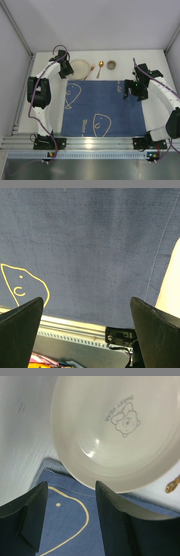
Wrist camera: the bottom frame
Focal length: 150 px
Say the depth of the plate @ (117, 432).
198 millimeters
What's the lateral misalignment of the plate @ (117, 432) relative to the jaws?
right: 62 millimeters
